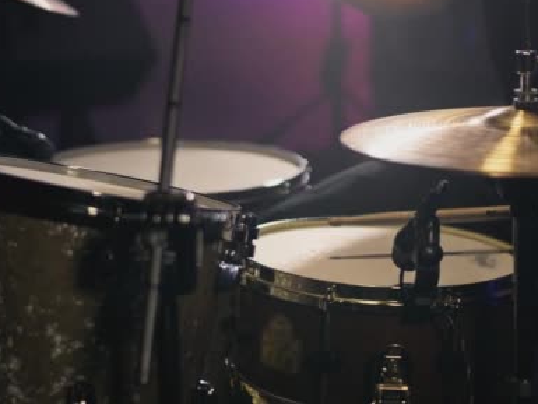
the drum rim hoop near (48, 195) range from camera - 4.3 ft
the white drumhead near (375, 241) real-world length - 1.0 ft
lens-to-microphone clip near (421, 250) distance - 4.5 ft
